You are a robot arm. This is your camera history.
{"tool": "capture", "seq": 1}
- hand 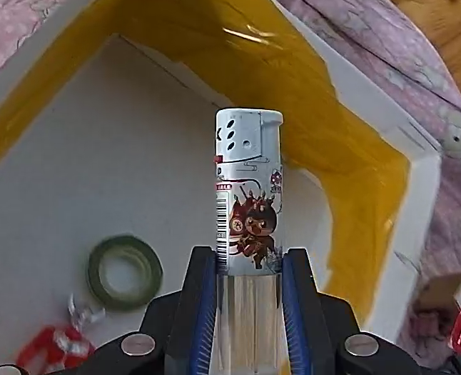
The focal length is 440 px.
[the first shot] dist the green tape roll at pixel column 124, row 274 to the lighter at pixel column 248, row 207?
168 mm
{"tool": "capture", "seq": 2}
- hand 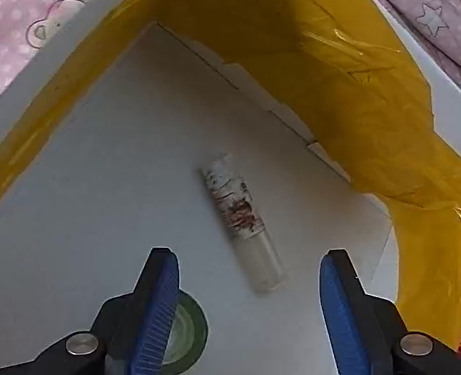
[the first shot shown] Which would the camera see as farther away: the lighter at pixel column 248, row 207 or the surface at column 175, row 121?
the surface at column 175, row 121
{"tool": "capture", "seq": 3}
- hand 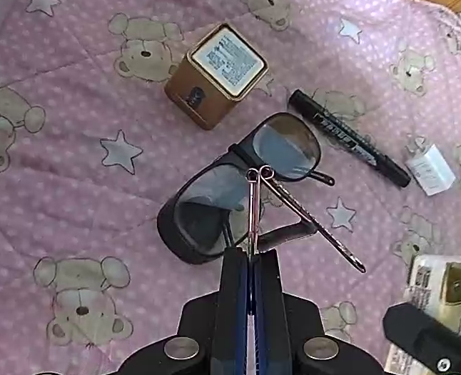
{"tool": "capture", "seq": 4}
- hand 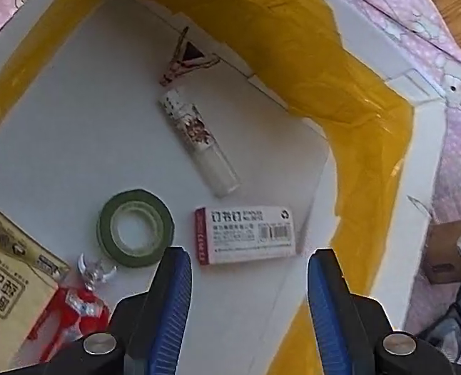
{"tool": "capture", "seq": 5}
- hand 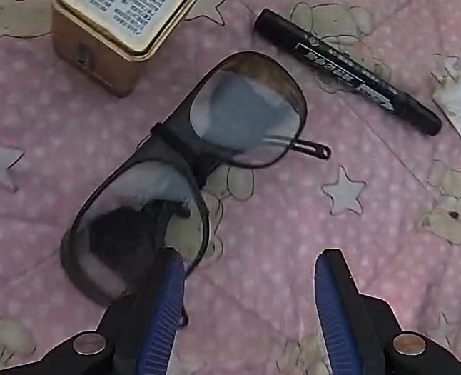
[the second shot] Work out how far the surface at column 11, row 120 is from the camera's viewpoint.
115 mm
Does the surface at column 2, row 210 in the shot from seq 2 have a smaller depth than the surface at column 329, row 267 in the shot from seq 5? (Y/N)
N
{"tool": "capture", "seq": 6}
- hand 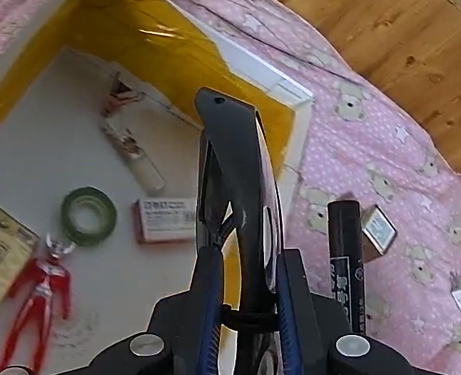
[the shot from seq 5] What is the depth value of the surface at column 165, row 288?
102 mm
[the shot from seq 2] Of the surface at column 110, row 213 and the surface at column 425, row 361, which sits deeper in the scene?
the surface at column 110, row 213
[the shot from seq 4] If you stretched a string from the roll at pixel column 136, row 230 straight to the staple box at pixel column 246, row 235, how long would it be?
72 mm
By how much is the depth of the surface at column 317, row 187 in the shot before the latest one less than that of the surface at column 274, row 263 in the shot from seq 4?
83 mm
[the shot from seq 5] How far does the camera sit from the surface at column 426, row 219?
254 mm
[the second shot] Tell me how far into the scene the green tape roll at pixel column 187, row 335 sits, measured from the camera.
219 mm
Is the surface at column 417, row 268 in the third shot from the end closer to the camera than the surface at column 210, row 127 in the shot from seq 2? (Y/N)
Y
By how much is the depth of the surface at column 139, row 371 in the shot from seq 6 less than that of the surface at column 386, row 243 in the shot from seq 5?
167 mm
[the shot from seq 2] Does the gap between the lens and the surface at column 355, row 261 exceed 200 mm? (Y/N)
Y
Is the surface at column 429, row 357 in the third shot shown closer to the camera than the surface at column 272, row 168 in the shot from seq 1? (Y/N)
N
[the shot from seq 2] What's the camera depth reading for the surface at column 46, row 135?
187 mm
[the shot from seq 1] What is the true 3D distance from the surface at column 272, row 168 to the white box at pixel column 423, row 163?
184 mm
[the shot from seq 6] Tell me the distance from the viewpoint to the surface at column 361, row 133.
548 mm
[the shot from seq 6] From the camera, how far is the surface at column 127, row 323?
333 mm
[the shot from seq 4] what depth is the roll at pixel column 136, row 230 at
265 mm
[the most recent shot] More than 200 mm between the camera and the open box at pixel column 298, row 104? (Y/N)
Y
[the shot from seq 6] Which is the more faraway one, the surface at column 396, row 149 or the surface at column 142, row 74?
the surface at column 396, row 149
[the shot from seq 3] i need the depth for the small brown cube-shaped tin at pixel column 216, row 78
270 mm
